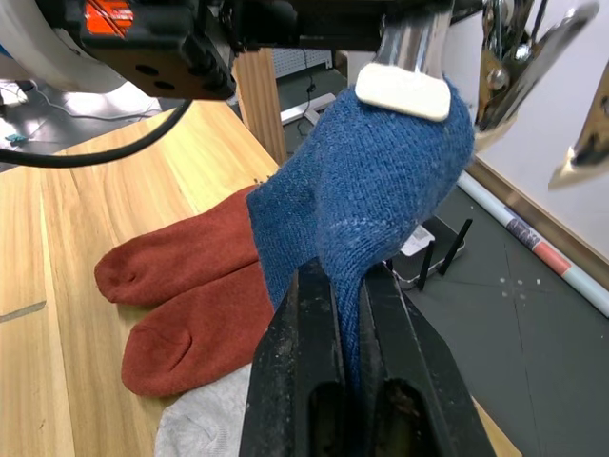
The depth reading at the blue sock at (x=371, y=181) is 8 centimetres.
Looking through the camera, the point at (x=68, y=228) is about 37 centimetres away.
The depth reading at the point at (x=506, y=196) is 113 centimetres.
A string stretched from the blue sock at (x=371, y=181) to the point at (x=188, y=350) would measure 23 centimetres.
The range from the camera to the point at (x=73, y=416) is 26 centimetres.
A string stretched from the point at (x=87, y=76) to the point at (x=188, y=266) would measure 21 centimetres.
